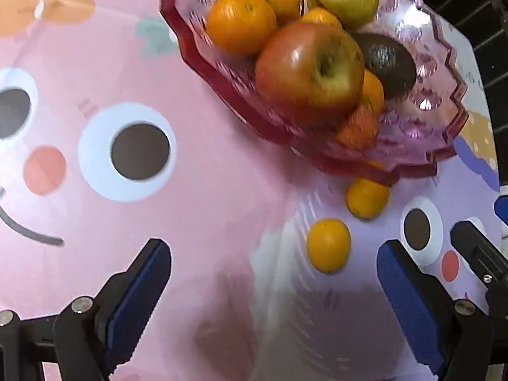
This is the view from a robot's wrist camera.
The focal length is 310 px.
Input: What's the actual width across the apple located at (309, 68)?
Output: 6.3 cm
